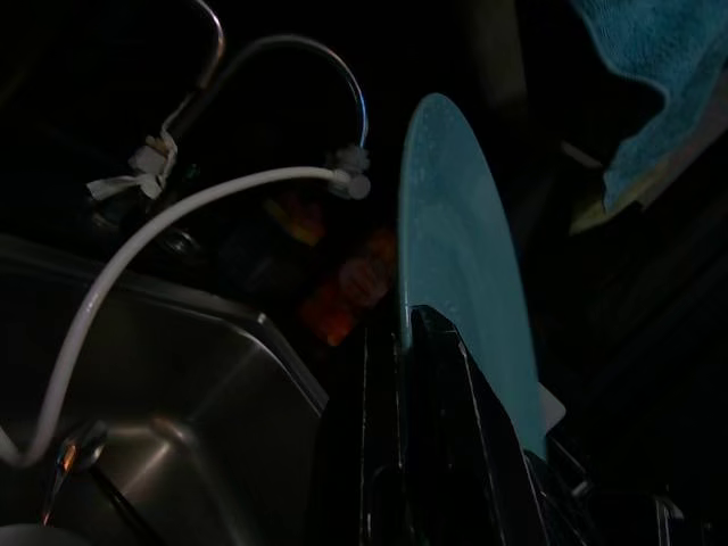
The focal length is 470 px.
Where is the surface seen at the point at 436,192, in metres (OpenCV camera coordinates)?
(0.026, -0.028, 0.180)

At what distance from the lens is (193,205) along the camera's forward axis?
37.5 centimetres

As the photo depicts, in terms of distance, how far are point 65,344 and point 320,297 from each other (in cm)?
40.1

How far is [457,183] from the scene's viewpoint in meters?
0.195

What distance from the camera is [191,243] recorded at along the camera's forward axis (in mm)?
598

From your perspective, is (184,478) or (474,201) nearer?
(474,201)

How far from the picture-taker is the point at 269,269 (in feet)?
2.123

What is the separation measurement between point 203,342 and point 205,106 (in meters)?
0.277

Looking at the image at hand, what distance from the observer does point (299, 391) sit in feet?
1.884

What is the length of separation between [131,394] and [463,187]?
18.82 inches

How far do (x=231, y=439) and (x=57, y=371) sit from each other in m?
0.326

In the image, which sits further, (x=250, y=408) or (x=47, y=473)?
(x=250, y=408)

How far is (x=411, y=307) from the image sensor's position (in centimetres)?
9.7

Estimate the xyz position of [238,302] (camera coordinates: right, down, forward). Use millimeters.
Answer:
(-172, 48, 620)

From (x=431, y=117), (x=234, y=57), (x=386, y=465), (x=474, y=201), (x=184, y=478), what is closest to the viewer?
(x=386, y=465)

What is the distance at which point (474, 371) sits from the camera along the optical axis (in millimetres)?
80

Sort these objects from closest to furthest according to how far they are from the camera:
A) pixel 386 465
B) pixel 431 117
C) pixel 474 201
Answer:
1. pixel 386 465
2. pixel 431 117
3. pixel 474 201

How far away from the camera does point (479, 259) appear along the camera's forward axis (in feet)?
0.709

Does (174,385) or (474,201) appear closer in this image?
(474,201)

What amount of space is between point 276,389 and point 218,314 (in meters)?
0.118

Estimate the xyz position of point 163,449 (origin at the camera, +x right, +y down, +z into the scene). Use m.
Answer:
(-0.250, 0.226, 0.566)

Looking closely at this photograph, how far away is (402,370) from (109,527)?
1.691 feet

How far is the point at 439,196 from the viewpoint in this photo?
18.2 centimetres
